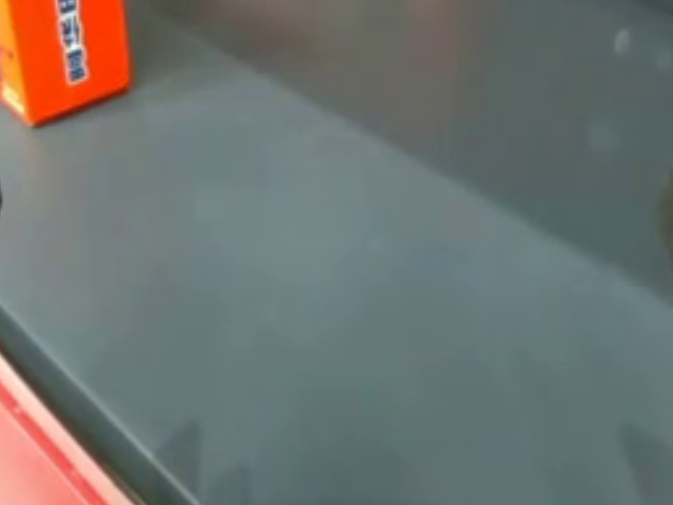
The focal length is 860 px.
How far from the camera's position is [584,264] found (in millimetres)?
284

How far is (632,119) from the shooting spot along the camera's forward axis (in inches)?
13.30

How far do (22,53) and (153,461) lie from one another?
0.500ft

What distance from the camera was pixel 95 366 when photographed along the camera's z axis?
0.243 meters

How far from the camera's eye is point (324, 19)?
0.379m

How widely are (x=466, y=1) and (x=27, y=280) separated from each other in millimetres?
238

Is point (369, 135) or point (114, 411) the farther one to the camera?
point (369, 135)

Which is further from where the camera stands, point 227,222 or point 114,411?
point 227,222

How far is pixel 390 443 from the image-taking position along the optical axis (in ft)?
0.767

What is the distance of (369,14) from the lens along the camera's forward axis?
15.11 inches

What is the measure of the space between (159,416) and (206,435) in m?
0.014

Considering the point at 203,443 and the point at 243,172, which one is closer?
the point at 203,443

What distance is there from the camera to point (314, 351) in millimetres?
254

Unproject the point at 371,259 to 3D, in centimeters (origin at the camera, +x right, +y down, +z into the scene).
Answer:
(1.1, 0.2, 28.0)

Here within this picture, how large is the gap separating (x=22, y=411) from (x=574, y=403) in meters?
0.150

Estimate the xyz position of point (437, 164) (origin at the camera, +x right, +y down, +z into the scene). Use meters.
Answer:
(0.036, -0.032, 0.314)

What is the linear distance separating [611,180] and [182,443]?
178mm

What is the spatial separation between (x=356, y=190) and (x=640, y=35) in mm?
164

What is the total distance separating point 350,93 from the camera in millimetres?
342

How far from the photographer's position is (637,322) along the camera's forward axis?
10.59 inches

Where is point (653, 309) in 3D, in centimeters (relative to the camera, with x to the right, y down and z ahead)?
(9.6, 1.7, 27.3)
